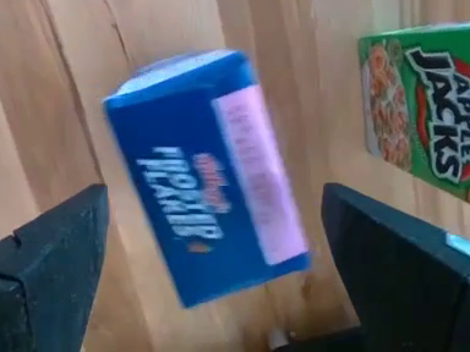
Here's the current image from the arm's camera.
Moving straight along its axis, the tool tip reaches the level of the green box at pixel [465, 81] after 5 centimetres.
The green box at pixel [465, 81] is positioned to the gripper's right.
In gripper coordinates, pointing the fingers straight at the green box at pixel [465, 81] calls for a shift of 10 centimetres right and 2 centimetres up.
